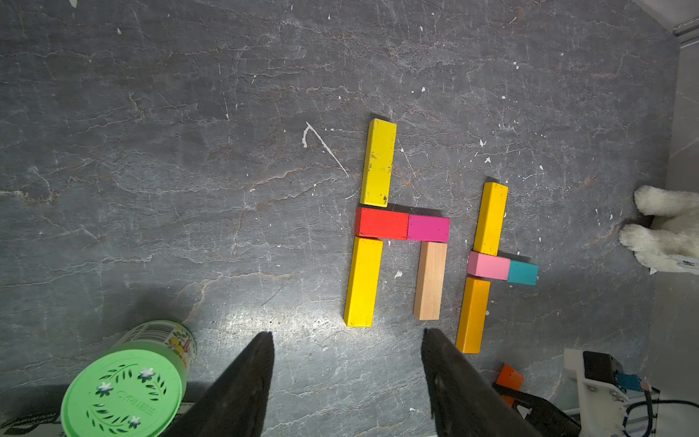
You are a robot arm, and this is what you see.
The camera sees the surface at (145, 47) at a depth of 20.9 cm.
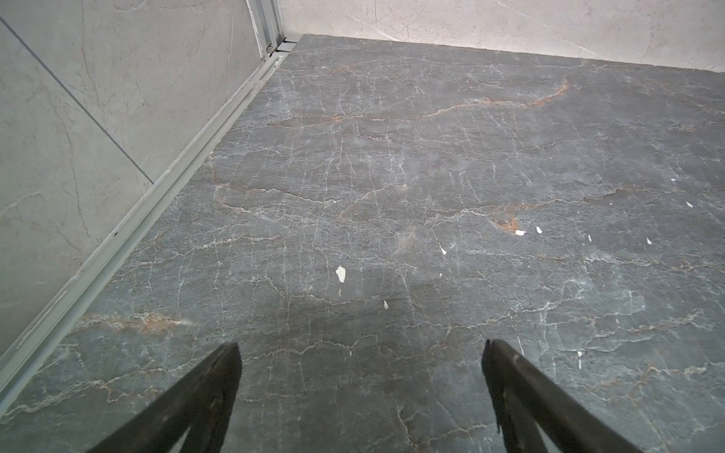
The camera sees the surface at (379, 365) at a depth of 13.6 cm.
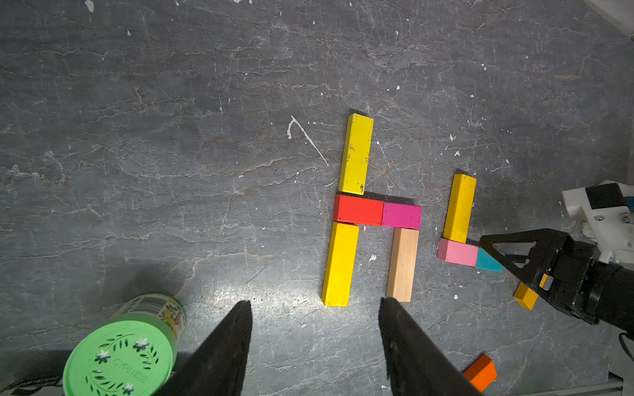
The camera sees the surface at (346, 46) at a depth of 27.6 cm.
